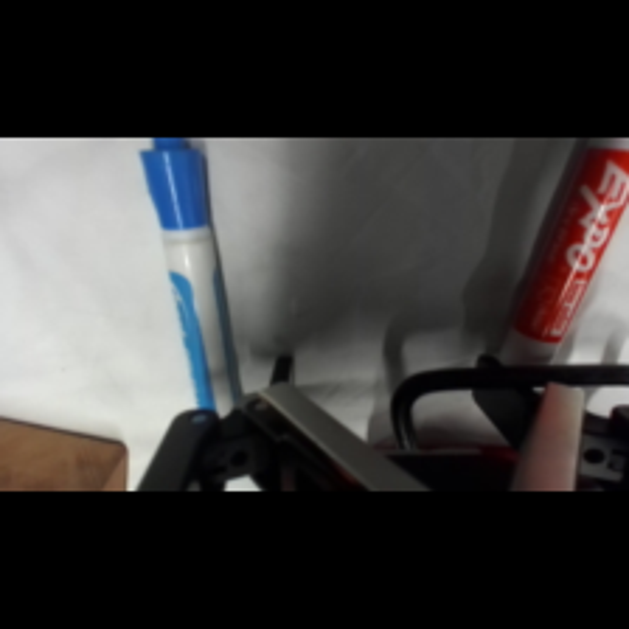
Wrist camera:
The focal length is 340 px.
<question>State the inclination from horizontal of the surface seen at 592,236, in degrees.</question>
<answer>6°</answer>
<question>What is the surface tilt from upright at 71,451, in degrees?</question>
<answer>6°</answer>
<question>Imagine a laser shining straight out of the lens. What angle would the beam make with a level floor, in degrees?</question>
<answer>65°</answer>
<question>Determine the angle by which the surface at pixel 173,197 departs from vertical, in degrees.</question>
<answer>82°</answer>
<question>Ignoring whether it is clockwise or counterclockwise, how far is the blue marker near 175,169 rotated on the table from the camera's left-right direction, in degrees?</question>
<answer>88°</answer>
